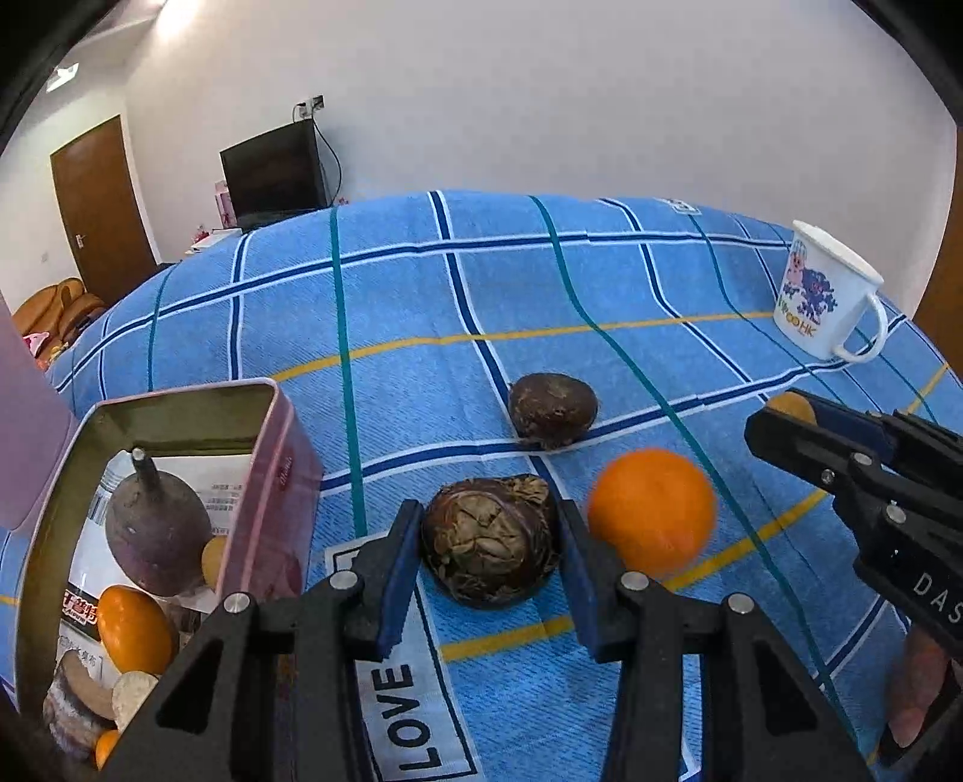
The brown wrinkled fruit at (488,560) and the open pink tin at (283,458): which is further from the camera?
the open pink tin
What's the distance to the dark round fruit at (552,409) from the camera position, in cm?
roughly 15.0 cm
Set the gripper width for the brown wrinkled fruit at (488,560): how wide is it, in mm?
roughly 39 mm
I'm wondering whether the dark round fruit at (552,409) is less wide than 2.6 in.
yes
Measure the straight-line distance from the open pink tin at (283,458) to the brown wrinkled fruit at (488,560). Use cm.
roughly 8.0 cm
